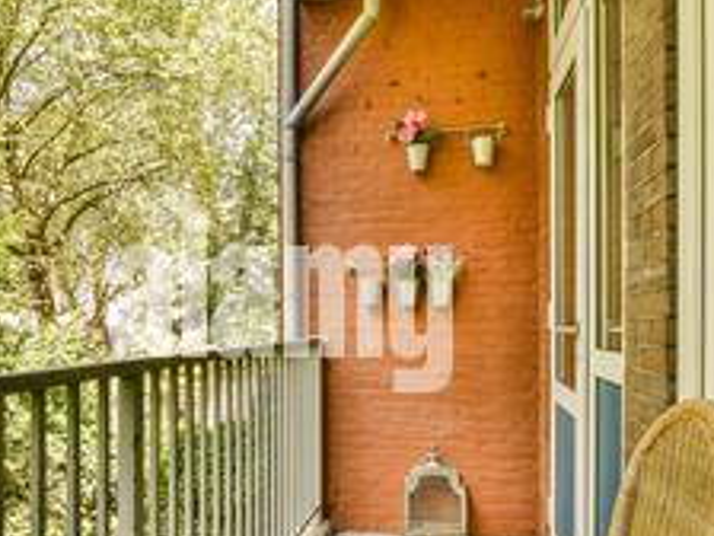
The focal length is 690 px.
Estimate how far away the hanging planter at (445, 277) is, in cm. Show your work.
Edge pixels: (443, 245), (443, 310)
Physical size: about 34.9 cm
Apparent size = 310 - 245 = 65 px
Depth = focal length * physical size / apparent size = 690 * 34.9 / 65 = 370.5 cm
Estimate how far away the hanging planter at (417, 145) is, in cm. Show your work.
Edge pixels: (400, 115), (428, 170)
Physical size: about 33.0 cm
Apparent size = sqrt((428 - 400)^2 + (170 - 115)^2) = 62 px
Depth = focal length * physical size / apparent size = 690 * 33.0 / 62 = 367.3 cm
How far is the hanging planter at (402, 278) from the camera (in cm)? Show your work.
Edge pixels: (403, 244), (405, 310)
Physical size: about 36.0 cm
Apparent size = sqrt((405 - 403)^2 + (310 - 244)^2) = 66 px
Depth = focal length * physical size / apparent size = 690 * 36.0 / 66 = 376.4 cm
